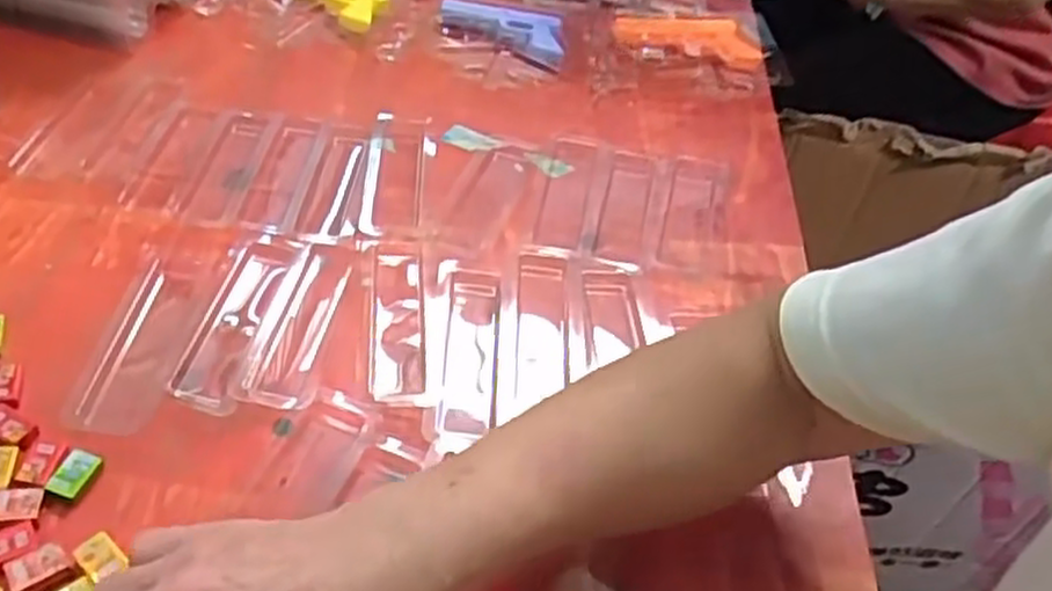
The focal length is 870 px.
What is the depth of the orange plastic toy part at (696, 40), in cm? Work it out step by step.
Endpoints: (612, 24), (763, 56)
True span ≈ 13.2 cm
Span in the image = √((763 - 612)² + (56 - 24)²) = 154 px
Depth = focal length × true span / span in the image = 870 × 13.2 / 154 = 74.6 cm
